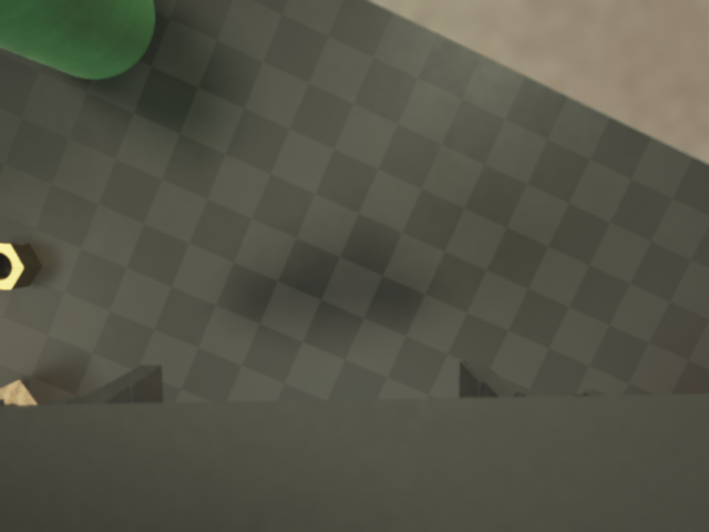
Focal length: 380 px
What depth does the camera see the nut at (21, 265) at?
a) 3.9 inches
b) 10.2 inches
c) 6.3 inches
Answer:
c) 6.3 inches
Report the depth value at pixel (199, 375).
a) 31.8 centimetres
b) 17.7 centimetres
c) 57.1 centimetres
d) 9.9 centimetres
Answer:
b) 17.7 centimetres
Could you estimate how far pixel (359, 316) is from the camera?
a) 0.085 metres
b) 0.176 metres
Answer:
b) 0.176 metres
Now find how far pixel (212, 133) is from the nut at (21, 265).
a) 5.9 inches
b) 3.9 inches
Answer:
b) 3.9 inches
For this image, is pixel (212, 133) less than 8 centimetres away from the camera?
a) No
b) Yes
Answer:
a) No
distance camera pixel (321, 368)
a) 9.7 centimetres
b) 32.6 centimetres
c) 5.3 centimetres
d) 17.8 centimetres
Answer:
d) 17.8 centimetres
